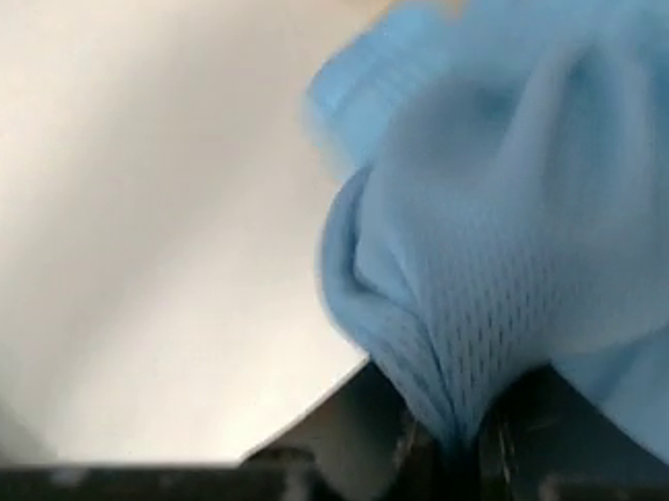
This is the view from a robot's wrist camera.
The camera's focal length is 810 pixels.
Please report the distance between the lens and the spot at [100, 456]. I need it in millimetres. That's 402 millimetres.
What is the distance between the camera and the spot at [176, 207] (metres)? Looks like 0.436 metres.
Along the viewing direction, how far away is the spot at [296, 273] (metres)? The camera is 0.409 metres from the spot at [296, 273].
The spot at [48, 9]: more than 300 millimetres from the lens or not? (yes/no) yes
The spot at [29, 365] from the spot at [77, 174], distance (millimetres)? approx 103 millimetres
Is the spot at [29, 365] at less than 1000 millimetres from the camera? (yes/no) yes
